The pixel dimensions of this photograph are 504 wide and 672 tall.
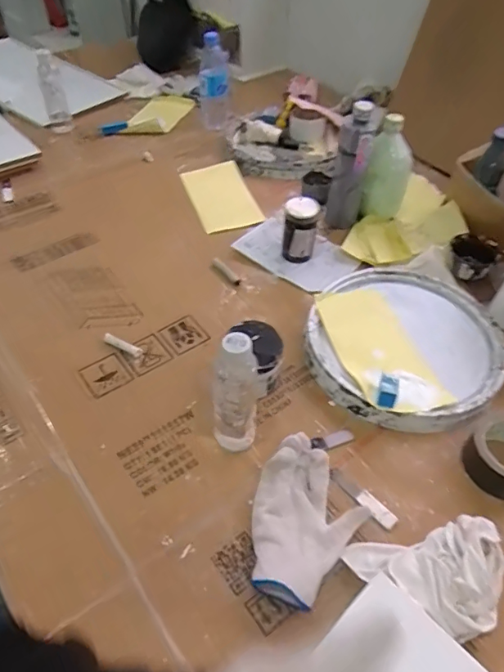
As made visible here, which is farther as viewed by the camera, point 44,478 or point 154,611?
point 44,478

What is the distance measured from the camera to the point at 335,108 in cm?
118.5

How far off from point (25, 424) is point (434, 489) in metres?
0.539

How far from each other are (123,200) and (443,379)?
716mm

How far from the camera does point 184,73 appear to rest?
1.365 meters

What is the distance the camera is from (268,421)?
26.96 inches

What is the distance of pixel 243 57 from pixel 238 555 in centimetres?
124.0

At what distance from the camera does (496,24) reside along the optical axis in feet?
3.110

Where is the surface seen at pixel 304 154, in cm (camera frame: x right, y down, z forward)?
(11.6, -40.0, 109.2)

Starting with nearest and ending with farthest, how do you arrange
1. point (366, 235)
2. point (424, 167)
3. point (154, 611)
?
point (154, 611) → point (366, 235) → point (424, 167)

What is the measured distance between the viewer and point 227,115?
1190mm

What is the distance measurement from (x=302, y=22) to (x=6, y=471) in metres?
1.271

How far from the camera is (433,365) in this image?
72.5 cm

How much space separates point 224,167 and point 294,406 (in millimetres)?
576

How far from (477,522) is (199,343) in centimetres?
43.8

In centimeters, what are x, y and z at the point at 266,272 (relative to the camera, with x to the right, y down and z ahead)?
(2.5, -11.2, 87.6)

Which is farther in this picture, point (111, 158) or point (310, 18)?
point (310, 18)

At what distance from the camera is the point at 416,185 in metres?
0.962

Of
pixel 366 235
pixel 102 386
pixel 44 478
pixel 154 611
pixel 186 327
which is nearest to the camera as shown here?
pixel 154 611

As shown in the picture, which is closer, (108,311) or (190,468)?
(190,468)

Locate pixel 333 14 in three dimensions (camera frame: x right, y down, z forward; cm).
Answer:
(21.0, -83.2, 128.4)

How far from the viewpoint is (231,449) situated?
63.8cm

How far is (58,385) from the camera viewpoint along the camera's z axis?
0.701 m
